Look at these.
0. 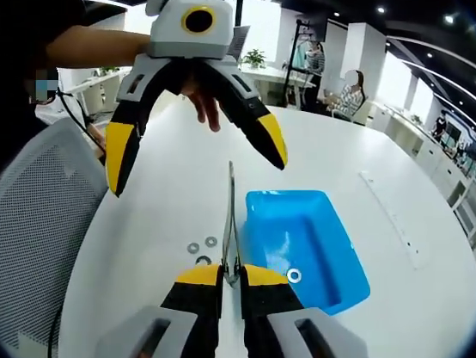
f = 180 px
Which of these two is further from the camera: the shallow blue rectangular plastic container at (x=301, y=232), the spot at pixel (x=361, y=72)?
spot at pixel (x=361, y=72)
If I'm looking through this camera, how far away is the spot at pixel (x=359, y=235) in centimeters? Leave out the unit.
25.5
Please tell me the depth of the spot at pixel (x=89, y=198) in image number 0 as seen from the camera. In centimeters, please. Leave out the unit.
24.2
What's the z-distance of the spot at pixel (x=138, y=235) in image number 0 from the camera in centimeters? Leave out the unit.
21.8
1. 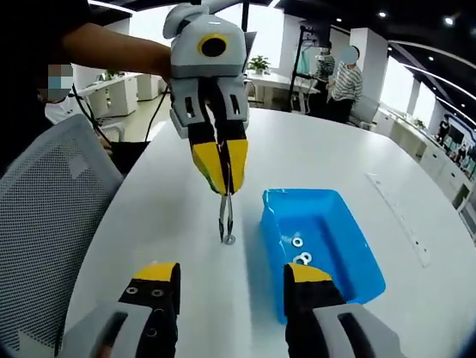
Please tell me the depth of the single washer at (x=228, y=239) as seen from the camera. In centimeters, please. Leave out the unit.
22.9
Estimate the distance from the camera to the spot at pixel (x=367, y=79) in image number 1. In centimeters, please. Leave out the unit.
274.6
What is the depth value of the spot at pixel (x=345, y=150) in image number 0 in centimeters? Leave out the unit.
50.4
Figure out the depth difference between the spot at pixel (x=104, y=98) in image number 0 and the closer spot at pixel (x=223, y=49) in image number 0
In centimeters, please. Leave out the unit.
233.8
